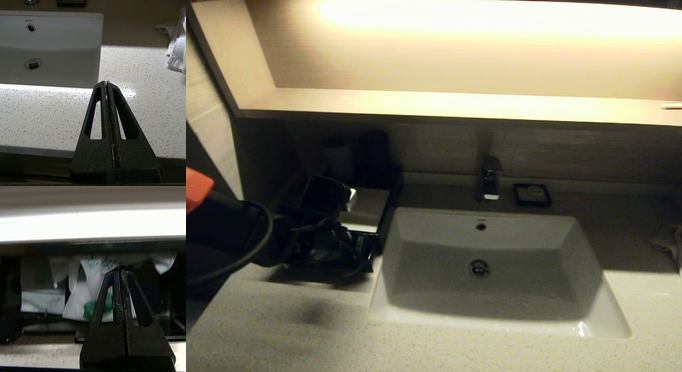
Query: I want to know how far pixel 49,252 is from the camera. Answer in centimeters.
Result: 10.3 cm
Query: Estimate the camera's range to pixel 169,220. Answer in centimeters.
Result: 9.8 cm
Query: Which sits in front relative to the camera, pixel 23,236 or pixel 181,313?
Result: Pixel 23,236
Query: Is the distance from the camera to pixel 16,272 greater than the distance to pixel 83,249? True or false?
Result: True
